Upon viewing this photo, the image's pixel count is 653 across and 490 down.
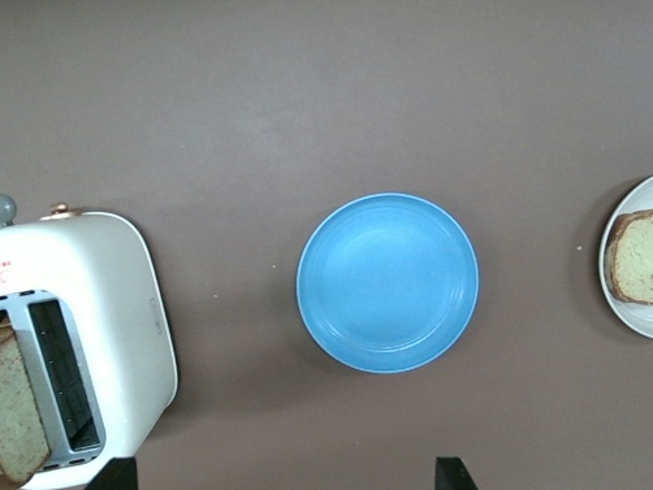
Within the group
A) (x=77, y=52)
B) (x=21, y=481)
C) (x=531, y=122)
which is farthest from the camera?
(x=531, y=122)

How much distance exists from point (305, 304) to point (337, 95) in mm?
225

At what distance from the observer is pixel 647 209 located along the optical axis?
0.573 m

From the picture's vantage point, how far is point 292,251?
558mm

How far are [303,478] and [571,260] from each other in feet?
1.332

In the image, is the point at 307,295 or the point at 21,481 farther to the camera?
the point at 307,295

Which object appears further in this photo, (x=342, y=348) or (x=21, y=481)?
(x=342, y=348)

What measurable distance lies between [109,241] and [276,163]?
18.9cm

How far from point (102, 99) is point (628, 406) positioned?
700mm

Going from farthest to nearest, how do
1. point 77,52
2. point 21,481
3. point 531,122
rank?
point 531,122, point 77,52, point 21,481

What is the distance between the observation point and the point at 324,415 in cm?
58.1

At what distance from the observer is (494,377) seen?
0.589 meters

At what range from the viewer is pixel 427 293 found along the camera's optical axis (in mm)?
565

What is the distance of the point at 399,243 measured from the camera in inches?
21.96

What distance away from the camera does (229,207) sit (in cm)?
54.9

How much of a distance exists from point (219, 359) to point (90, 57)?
1.137 feet

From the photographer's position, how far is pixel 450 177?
0.561 m

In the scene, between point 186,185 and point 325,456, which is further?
point 325,456

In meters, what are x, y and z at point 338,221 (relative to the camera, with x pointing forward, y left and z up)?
(0.543, -0.013, 0.024)

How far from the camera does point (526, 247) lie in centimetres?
57.5

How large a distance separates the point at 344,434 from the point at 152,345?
251 millimetres

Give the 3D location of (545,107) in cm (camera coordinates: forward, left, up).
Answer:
(56.0, -23.9, 15.0)

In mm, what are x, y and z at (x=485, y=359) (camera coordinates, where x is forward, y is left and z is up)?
(586, -187, -135)
